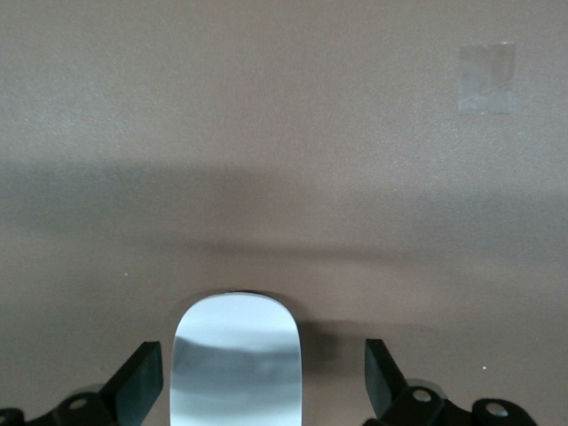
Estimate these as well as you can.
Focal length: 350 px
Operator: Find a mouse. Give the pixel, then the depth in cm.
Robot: 235,356, 15.0 cm
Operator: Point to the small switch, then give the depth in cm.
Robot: I can't spot any small switch.
